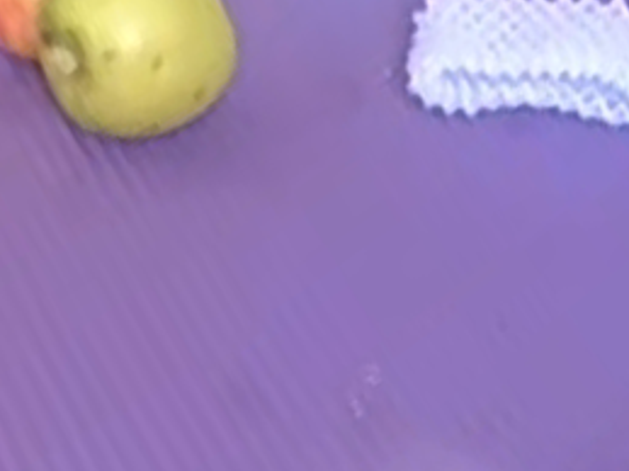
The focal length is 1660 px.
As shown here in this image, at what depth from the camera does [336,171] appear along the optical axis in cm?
60.7

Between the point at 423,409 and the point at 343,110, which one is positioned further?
the point at 343,110

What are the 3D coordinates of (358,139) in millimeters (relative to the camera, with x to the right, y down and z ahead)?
(16, -36, 620)

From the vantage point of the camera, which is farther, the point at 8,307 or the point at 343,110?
the point at 343,110

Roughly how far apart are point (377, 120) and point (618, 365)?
153mm

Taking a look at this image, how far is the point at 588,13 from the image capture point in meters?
0.638

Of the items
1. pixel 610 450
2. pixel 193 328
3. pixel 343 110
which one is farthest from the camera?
pixel 343 110

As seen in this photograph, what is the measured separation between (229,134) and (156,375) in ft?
0.427

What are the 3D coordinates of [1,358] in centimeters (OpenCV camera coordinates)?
(-9.7, 3.8, 53.3)

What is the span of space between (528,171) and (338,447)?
15.2 centimetres

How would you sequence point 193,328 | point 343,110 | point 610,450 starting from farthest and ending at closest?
point 343,110 > point 193,328 > point 610,450

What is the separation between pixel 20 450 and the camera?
1.645ft

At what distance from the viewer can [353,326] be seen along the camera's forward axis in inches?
21.26

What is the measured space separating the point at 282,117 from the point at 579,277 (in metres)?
0.140

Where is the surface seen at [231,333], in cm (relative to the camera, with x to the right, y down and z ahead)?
(-2.6, 3.2, 54.1)

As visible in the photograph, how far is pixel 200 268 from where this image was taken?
568 mm

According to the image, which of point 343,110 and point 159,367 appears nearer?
point 159,367

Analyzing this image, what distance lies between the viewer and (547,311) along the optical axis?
544 millimetres

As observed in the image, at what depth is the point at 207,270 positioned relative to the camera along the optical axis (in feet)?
1.858

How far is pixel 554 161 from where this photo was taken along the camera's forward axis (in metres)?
0.606

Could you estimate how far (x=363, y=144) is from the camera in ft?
2.025

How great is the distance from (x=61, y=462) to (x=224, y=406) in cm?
5.1

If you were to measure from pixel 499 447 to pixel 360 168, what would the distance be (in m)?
0.150
